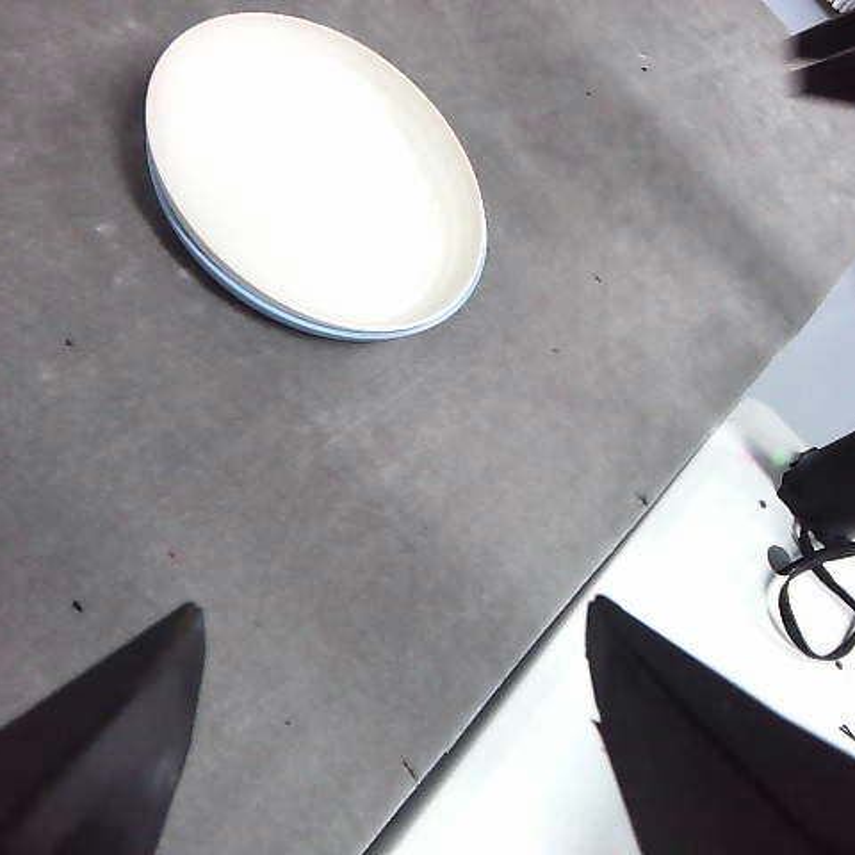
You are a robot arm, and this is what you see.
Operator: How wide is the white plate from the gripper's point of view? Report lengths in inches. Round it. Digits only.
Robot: 8
